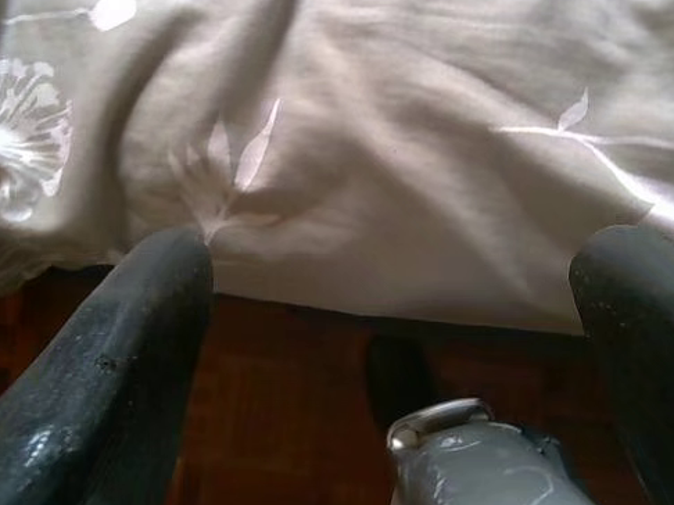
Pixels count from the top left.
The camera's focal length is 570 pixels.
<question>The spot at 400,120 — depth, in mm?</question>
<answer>roughly 234 mm</answer>
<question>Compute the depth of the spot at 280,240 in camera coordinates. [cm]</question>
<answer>roughly 26.2 cm</answer>
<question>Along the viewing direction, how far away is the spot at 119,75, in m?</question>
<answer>roughly 0.246 m</answer>
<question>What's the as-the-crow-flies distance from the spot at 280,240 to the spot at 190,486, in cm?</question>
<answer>roughly 58.5 cm</answer>
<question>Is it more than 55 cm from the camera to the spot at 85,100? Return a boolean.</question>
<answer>false</answer>
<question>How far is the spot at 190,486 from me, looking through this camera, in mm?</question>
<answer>roughly 735 mm</answer>
